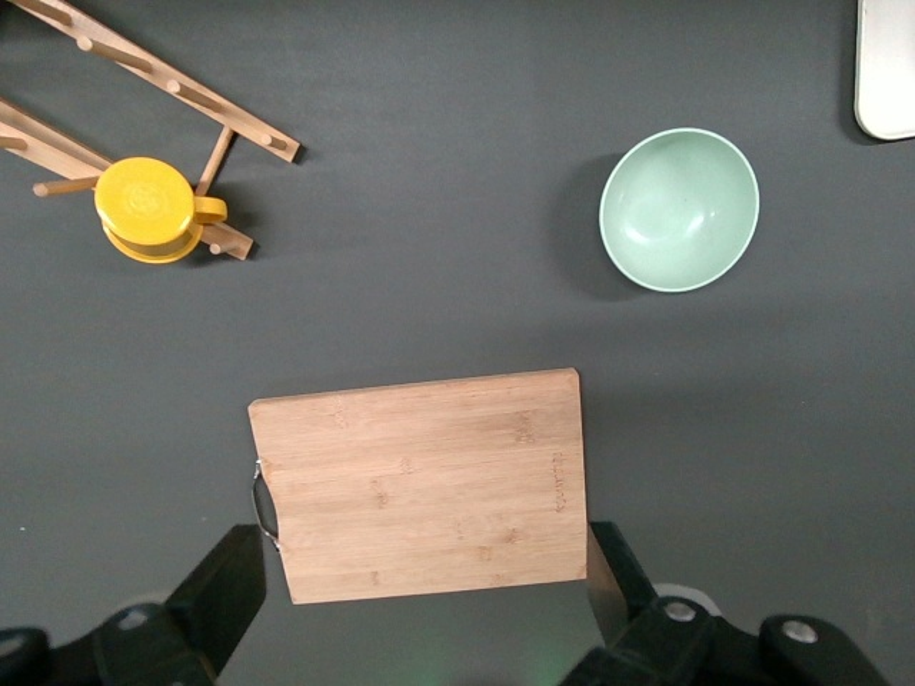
Distance between end-effector fingertips and the yellow cup?
[1] 38 cm
[2] 76 cm
[3] 306 cm
[4] 152 cm
-> [1]
After a 50 cm push forward along its pointing axis, is the end effector still shy of the green bowl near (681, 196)?
[1] No
[2] Yes
-> [1]
Could you tell me how far to the left or right the green bowl is from the fingers?
[1] 21 cm right
[2] 21 cm left
-> [1]
